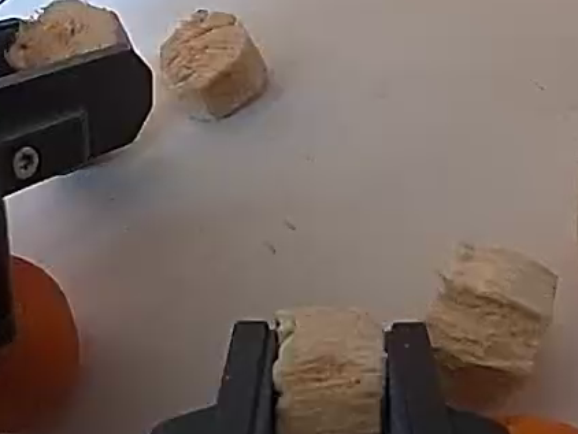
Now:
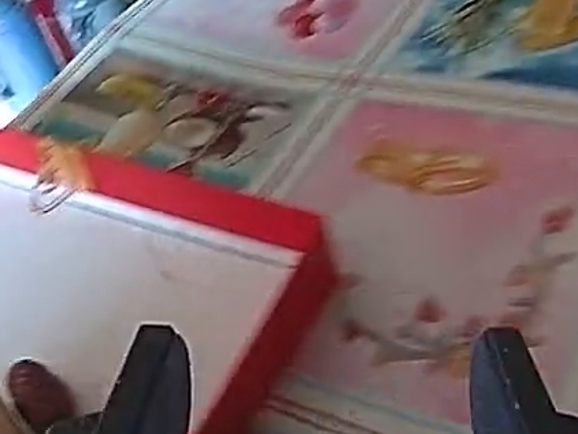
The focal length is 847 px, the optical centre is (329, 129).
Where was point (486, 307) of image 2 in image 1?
out of view
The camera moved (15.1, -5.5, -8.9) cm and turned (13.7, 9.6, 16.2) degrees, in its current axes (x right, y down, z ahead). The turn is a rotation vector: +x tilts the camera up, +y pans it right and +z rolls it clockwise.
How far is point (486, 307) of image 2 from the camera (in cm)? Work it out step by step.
Same point in image 1: out of view, so can't triangulate
Estimated depth ≈ 25.3 cm
